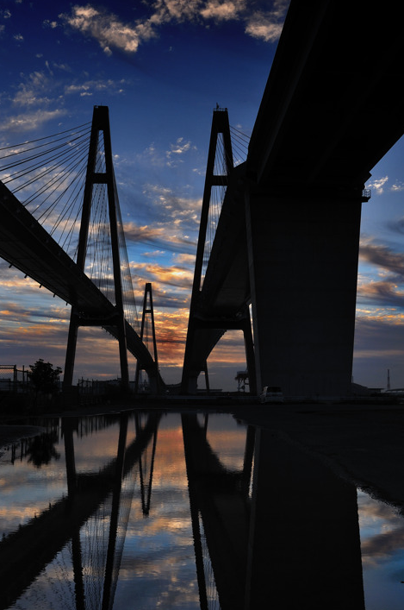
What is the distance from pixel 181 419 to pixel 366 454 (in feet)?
56.8

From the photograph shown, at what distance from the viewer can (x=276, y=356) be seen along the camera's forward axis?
139 feet

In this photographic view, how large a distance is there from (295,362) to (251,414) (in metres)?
13.4

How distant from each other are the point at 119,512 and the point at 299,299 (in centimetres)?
3716

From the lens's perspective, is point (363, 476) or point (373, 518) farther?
point (363, 476)

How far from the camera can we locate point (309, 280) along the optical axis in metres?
43.0

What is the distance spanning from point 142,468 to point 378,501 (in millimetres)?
4482

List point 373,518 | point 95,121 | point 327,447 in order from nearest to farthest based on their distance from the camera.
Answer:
point 373,518, point 327,447, point 95,121

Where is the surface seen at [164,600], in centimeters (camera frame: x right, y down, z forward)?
(-22, 177, 363)

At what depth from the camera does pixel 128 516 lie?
20.3 ft

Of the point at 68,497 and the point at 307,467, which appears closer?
the point at 68,497

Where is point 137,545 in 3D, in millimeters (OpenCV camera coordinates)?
(-531, 1973, 4998)

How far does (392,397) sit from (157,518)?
4876 centimetres

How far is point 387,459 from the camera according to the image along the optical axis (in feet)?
33.8

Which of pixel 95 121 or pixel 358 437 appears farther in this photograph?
pixel 95 121

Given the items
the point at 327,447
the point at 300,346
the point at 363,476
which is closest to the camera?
the point at 363,476

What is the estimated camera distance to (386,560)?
4537 mm

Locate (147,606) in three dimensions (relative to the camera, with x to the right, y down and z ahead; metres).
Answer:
(-0.32, 1.76, 3.52)

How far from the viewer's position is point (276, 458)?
11305 mm

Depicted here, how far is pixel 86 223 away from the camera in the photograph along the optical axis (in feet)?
197

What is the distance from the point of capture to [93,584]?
3.94m

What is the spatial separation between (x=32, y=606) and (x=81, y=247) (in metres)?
56.8

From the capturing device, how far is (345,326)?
140 ft
